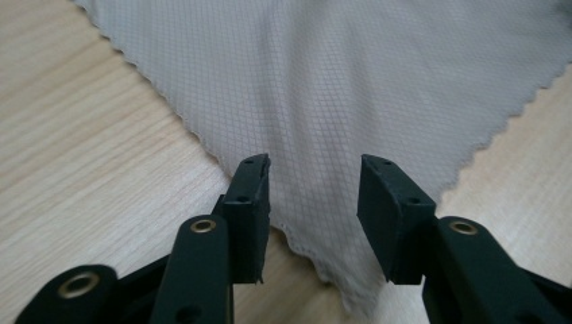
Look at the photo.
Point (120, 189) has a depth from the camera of 12.1 cm.
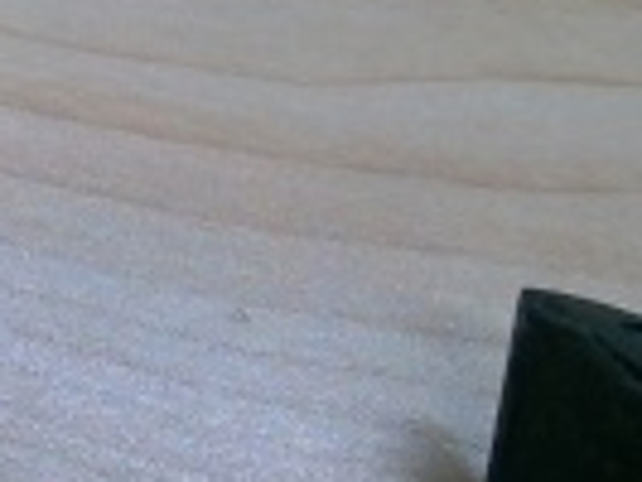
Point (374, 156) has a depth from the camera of 13.1 cm.
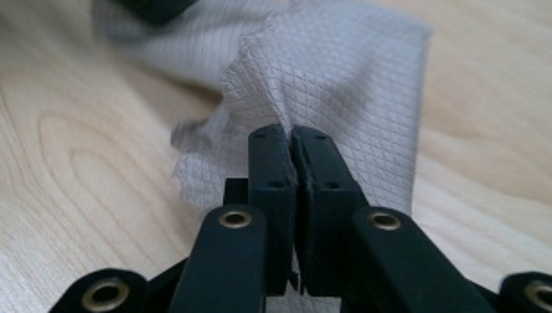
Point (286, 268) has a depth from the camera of 7.9 cm.
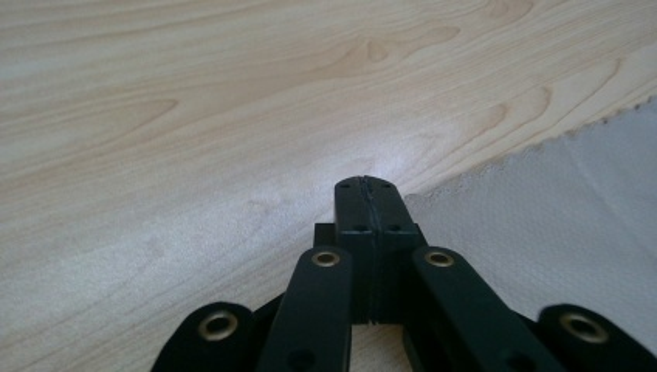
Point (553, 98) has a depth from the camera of 18.5 cm.
